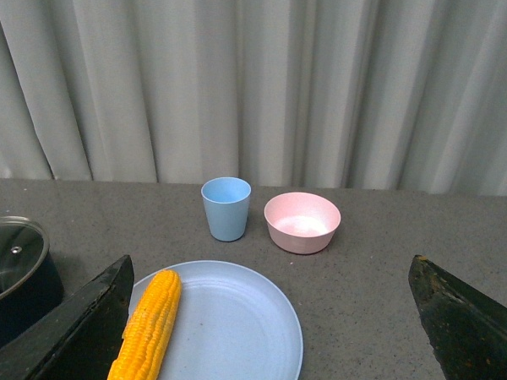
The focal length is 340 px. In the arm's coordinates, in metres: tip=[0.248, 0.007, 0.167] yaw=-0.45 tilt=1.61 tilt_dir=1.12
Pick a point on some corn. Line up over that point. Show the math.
Corn: pixel (148, 328)
Where the gripper would land: below the picture
Error right in the picture ≈ -0.106 m
Error up in the picture ≈ 0.159 m
Picture right, in the arm's axes = (cos(yaw), sin(yaw)) = (cos(-0.45), sin(-0.45)) = (0.900, -0.435)
Picture up, in the arm's axes = (-sin(yaw), cos(yaw)) = (0.435, 0.900)
Move = error right * picture right + error up * picture up = -0.106 * (0.900, -0.435) + 0.159 * (0.435, 0.900) = (-0.026, 0.189) m
Target = tip + move = (0.248, 0.007) + (-0.026, 0.189) = (0.222, 0.196) m
Distance to move = sqrt((-0.026)^2 + 0.189^2) = 0.191 m
Lined up to begin with (within 0.02 m)? 0.191 >= 0.02, so no
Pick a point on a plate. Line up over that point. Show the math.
Plate: pixel (237, 328)
Where the gripper would land: below the picture
Error right in the picture ≈ -0.014 m
Error up in the picture ≈ 0.195 m
Picture right, in the arm's axes = (cos(yaw), sin(yaw)) = (cos(-0.45), sin(-0.45)) = (0.900, -0.435)
Picture up, in the arm's axes = (-sin(yaw), cos(yaw)) = (0.435, 0.900)
Move = error right * picture right + error up * picture up = -0.014 * (0.900, -0.435) + 0.195 * (0.435, 0.900) = (0.072, 0.182) m
Target = tip + move = (0.248, 0.007) + (0.072, 0.182) = (0.320, 0.189) m
Distance to move = sqrt(0.072^2 + 0.182^2) = 0.196 m
Lined up to begin with (within 0.02 m)? 0.196 >= 0.02, so no
